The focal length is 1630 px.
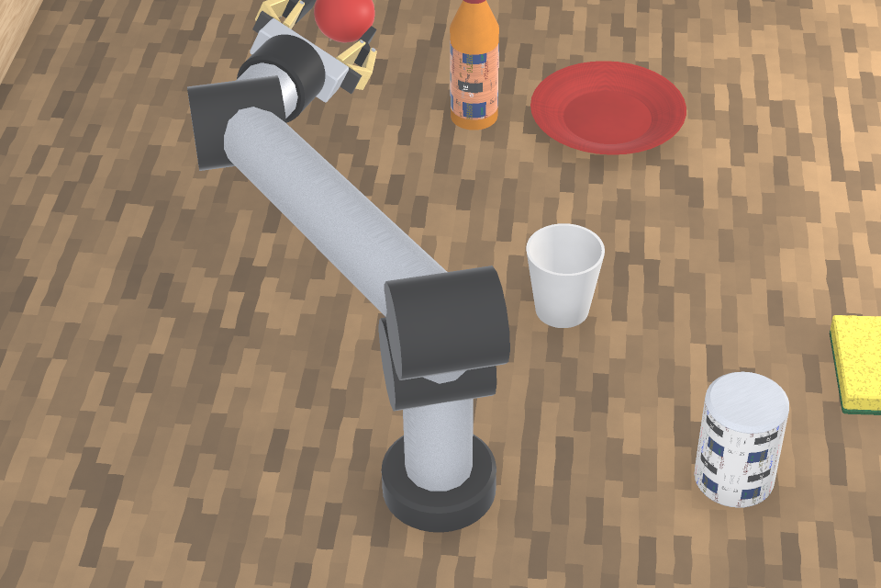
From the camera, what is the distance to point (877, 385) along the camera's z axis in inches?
61.68

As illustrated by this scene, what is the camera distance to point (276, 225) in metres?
1.787

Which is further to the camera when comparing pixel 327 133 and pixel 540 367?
pixel 327 133

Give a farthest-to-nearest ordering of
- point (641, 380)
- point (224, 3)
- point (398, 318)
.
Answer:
point (224, 3), point (641, 380), point (398, 318)

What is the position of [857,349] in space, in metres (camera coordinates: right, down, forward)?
(0.411, 0.055, 1.602)

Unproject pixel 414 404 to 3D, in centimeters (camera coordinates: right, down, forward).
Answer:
(-2.2, 9.3, 137.0)

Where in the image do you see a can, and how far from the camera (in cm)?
(741, 438), 142.4 cm

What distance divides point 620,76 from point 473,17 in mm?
238

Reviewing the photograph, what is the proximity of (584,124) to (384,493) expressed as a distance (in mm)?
608

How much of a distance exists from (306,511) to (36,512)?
0.249 m

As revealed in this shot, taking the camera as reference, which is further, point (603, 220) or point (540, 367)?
point (603, 220)

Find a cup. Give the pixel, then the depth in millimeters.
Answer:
(563, 256), 1676 millimeters

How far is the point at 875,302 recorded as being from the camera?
66.45 inches

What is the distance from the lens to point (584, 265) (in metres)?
1.671

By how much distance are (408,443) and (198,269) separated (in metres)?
0.405

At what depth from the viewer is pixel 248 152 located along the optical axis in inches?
58.57

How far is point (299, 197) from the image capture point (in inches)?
55.94

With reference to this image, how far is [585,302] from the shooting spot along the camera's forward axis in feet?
5.402

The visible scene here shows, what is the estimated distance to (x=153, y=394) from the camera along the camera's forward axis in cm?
160.4
